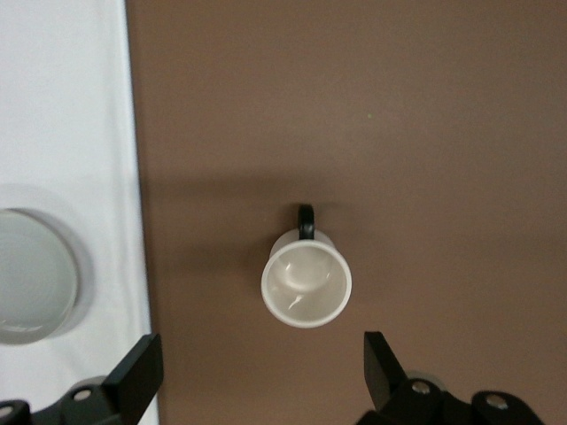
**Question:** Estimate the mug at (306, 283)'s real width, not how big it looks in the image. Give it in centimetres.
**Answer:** Close to 9.3 centimetres.

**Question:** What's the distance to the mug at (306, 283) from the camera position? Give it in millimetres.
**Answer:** The mug at (306, 283) sits about 440 millimetres away.

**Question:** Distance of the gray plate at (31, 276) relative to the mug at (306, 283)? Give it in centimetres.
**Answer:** 36.4 centimetres

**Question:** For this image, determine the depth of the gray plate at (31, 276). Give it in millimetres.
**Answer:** About 449 millimetres from the camera.

